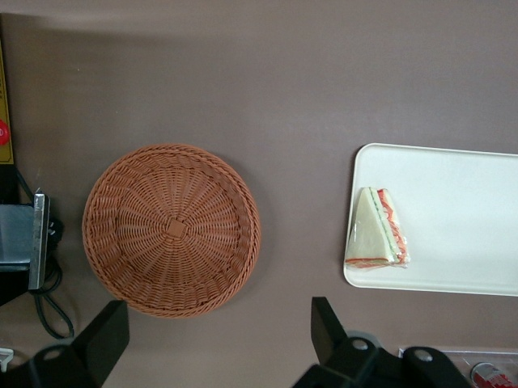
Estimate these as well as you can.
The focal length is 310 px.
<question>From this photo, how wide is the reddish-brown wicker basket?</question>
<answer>290 mm</answer>
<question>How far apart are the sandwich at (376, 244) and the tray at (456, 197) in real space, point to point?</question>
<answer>201 mm</answer>
